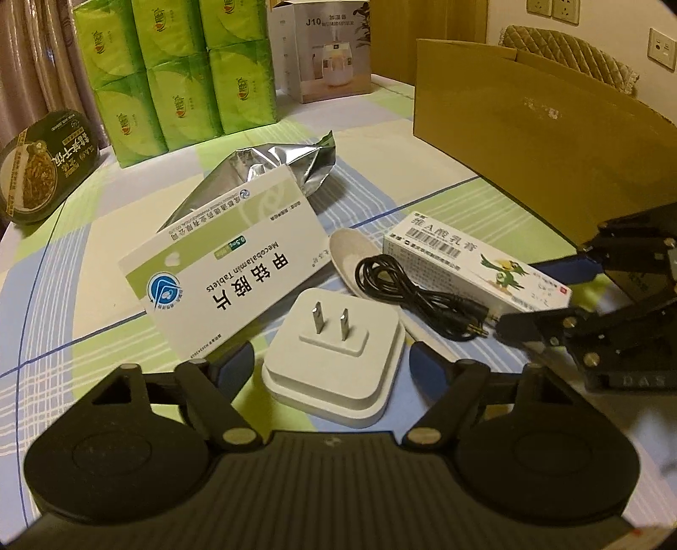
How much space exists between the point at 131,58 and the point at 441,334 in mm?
444

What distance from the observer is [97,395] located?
6.6 cm

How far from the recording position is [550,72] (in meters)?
0.30

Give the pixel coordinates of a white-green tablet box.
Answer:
(228, 271)

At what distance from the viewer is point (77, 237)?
0.850ft

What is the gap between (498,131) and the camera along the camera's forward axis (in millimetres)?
246

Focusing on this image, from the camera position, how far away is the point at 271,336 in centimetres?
18.0

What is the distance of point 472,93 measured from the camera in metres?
0.25

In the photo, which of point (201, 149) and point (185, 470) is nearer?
point (185, 470)

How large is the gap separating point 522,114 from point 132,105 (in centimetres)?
44.3

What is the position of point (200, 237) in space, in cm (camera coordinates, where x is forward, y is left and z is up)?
(16.1, 7.2, 1.8)

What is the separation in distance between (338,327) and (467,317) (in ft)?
0.26

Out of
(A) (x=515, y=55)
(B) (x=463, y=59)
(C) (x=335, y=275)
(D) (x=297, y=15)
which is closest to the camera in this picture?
(C) (x=335, y=275)

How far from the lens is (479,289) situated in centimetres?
16.5

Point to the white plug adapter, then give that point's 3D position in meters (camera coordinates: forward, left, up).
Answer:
[334, 360], at (0.137, -0.001, -0.040)

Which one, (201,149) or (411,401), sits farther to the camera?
(201,149)

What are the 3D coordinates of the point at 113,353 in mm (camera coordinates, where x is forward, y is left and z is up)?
(169, 147, -57)

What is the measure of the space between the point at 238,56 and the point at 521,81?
12.94 inches

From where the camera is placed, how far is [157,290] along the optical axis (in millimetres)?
146

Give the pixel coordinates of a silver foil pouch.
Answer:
(268, 165)
